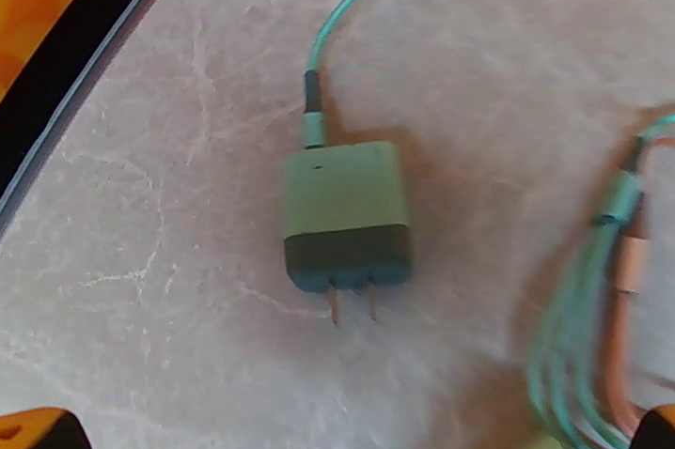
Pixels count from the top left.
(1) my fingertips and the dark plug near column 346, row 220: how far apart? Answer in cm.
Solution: The gap is 12.1 cm.
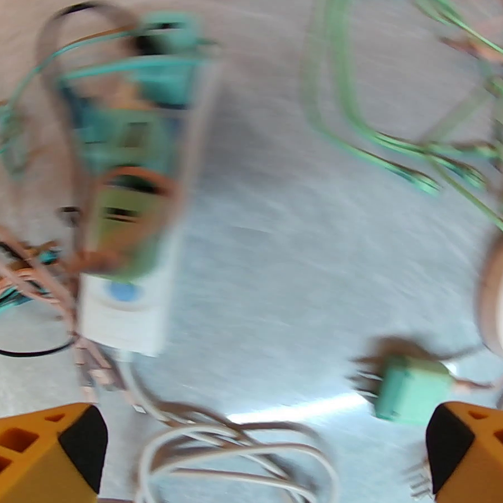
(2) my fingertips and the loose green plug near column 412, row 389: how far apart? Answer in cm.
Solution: The gap is 16.0 cm.
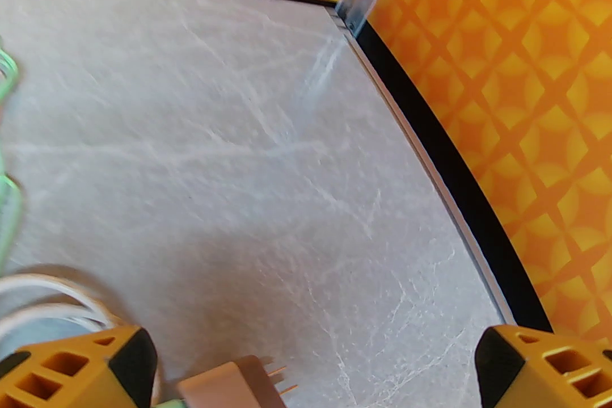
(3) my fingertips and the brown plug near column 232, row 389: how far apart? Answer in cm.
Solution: The gap is 9.9 cm.
